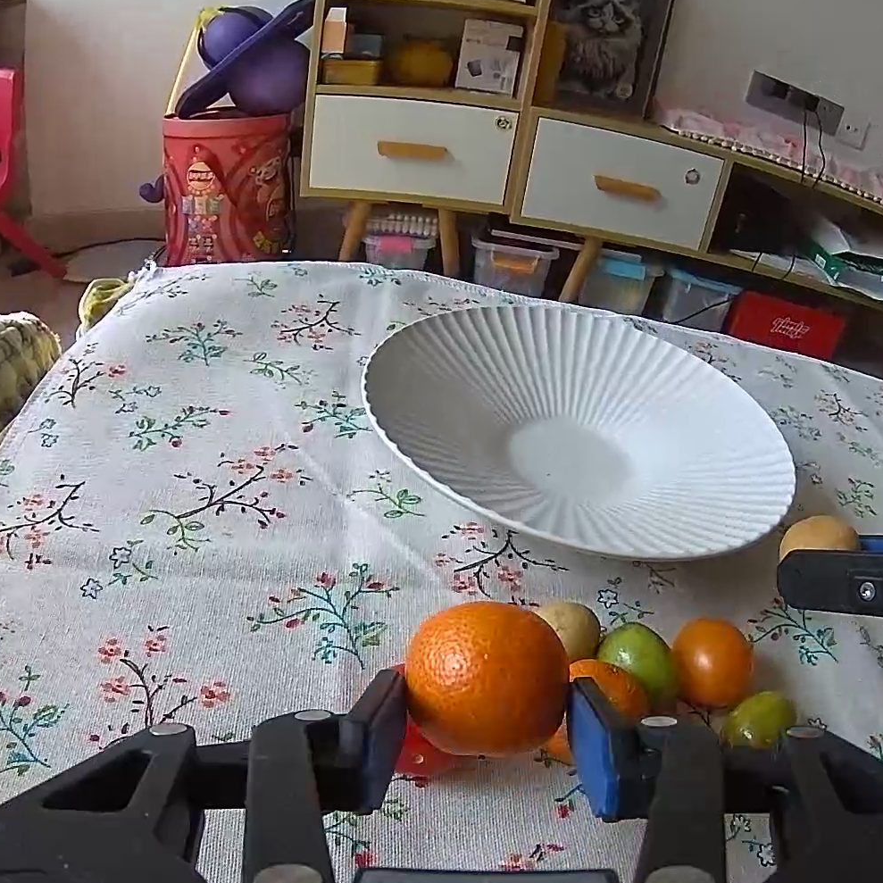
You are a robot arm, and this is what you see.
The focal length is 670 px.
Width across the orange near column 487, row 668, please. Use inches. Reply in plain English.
It measures about 1.4 in.

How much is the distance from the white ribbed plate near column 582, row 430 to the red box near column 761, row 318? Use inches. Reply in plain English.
Somewhere around 46.6 in.

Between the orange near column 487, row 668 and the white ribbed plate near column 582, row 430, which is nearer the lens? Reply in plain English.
Looks like the orange.

